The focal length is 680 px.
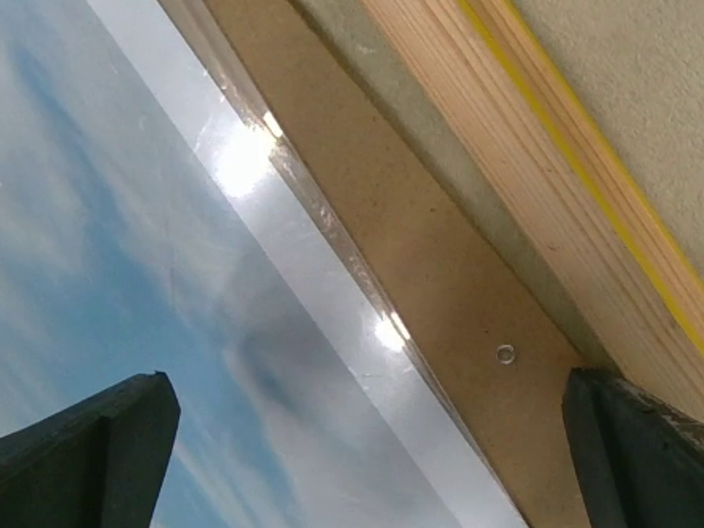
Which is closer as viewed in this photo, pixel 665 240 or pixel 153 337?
pixel 665 240

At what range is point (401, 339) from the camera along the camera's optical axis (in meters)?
0.16

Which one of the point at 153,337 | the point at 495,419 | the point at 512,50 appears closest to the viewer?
the point at 512,50

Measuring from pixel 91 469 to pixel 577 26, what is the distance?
0.394 ft

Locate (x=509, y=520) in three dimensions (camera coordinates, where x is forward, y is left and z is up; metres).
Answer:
(0.164, -0.039, -0.063)

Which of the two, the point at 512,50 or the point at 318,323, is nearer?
the point at 512,50

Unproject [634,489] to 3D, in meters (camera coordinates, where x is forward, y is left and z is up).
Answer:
(0.112, -0.048, -0.038)

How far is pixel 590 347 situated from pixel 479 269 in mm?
30

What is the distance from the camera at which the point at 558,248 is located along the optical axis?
14.1 centimetres

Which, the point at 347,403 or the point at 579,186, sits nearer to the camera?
the point at 579,186

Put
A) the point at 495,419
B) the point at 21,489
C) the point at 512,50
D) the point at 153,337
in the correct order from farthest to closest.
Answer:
the point at 153,337
the point at 495,419
the point at 512,50
the point at 21,489

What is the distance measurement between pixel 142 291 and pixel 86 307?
0.02m

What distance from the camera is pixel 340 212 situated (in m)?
0.16

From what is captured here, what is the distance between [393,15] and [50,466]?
0.10 metres

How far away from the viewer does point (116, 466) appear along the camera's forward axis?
12.1cm

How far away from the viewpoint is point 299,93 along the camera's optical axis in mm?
153

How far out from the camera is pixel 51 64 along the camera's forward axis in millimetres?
169

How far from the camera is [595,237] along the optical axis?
137 millimetres

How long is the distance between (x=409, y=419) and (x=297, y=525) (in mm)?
46

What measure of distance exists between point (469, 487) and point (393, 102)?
9.3 cm

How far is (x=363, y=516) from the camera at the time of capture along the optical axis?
0.18 metres

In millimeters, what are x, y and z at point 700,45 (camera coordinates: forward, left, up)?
(127, -68, 43)

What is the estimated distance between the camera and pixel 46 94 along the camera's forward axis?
172 millimetres
